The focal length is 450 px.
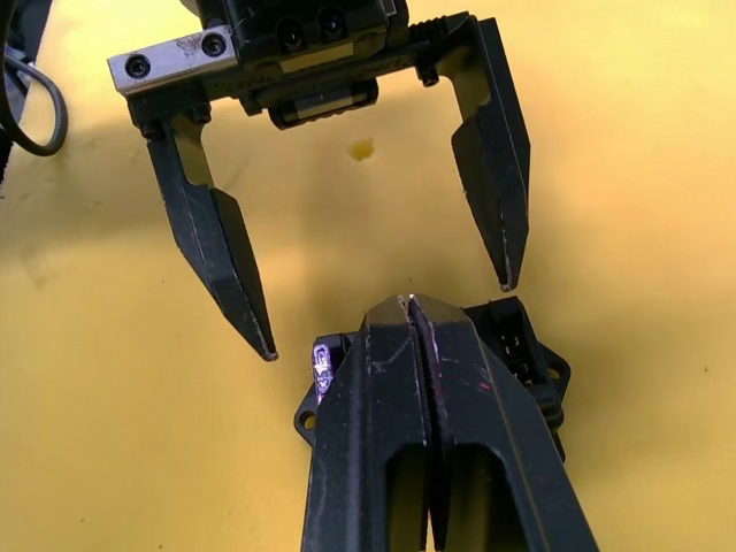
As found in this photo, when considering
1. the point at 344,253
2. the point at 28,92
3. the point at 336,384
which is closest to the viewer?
the point at 336,384

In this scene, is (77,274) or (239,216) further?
(77,274)

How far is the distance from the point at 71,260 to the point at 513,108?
0.190m

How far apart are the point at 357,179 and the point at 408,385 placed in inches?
5.28

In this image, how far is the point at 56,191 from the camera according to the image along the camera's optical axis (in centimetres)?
22.1

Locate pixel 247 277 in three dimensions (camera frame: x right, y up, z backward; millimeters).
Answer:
(-33, -2, -125)

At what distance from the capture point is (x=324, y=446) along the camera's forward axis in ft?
0.197

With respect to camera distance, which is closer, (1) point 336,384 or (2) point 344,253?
(1) point 336,384

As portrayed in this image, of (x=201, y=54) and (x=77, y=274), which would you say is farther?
(x=77, y=274)

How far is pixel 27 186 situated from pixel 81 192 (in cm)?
3.4

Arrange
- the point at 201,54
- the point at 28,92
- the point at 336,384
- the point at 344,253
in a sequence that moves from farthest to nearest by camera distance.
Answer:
the point at 28,92 → the point at 344,253 → the point at 201,54 → the point at 336,384

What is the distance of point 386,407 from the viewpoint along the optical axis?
0.203 ft

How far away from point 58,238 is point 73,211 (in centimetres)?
1.6

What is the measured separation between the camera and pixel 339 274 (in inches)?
6.58

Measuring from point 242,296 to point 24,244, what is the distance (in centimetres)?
15.3

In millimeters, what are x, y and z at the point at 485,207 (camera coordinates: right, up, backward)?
(34, 18, -131)

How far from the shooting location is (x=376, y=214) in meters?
0.178

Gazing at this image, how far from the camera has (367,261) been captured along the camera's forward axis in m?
0.168

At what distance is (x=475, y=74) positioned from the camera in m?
0.132

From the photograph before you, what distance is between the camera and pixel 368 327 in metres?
0.077

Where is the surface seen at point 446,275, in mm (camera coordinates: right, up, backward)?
(27, -2, -157)

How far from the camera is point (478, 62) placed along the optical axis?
12.9cm

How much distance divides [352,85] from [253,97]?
3.2 centimetres
